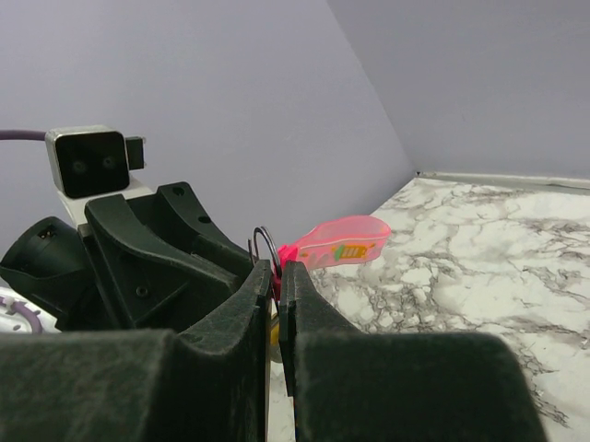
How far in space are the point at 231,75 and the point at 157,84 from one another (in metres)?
0.146

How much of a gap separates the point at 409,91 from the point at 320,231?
69.8cm

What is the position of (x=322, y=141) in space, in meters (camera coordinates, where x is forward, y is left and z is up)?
(0.832, -0.058, 0.187)

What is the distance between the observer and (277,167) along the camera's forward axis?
802mm

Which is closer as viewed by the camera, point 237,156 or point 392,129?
point 237,156

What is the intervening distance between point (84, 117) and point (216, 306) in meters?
0.634

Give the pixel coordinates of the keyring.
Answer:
(265, 247)

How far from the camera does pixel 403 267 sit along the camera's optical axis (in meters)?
0.641

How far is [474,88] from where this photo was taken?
0.636 metres

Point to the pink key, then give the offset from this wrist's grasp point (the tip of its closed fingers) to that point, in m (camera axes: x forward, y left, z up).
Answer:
[339, 242], offset (0.026, -0.028, 0.009)

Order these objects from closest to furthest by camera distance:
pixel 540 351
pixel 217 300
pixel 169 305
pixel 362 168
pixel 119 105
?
pixel 217 300, pixel 169 305, pixel 540 351, pixel 119 105, pixel 362 168

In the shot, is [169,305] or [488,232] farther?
[488,232]

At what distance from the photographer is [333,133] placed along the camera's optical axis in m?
0.840

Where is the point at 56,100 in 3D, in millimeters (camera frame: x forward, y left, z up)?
(620, 415, 211)

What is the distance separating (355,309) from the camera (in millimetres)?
619

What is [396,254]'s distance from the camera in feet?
2.235

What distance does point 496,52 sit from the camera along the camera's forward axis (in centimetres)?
55.9

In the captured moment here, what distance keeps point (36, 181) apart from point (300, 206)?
0.510 metres

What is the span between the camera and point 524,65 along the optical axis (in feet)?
1.767
